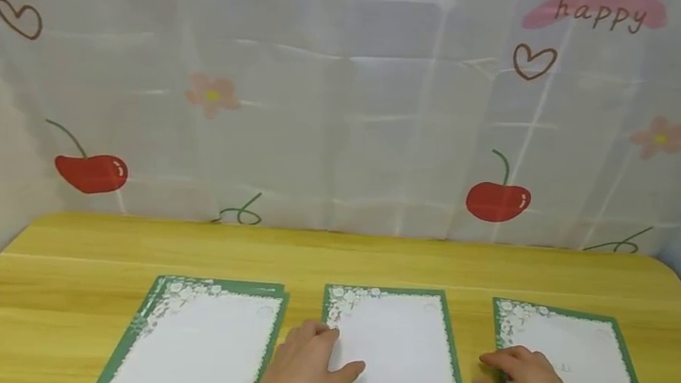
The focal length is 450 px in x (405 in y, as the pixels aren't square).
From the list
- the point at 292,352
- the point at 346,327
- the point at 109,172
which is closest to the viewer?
the point at 292,352

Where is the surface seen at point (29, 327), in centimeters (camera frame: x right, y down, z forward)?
(-37.0, 17.9, 58.7)

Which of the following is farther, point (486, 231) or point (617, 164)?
point (486, 231)

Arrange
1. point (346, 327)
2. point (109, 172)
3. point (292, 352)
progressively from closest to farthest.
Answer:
point (292, 352) → point (346, 327) → point (109, 172)

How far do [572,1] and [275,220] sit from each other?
0.526 meters

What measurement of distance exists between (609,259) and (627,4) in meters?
0.440

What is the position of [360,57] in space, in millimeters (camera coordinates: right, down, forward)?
(25, -179, 529)

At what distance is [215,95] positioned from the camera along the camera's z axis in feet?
1.928

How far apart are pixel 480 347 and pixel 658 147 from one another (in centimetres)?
38.6

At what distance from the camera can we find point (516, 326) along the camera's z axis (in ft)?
1.955

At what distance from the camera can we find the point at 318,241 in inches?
28.07

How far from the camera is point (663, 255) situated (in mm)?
700

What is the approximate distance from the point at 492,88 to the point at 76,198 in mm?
640

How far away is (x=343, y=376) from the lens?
1.580 ft

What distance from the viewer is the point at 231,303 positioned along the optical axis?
2.008ft

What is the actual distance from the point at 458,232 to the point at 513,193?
11.4cm

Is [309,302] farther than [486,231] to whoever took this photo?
No

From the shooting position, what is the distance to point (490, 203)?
67.1 cm

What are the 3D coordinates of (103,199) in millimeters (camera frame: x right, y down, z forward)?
(-365, 12, 732)

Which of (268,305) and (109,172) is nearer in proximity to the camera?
(268,305)

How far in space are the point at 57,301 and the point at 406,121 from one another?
0.513m

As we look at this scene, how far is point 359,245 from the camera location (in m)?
0.716

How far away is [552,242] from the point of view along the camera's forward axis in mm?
712
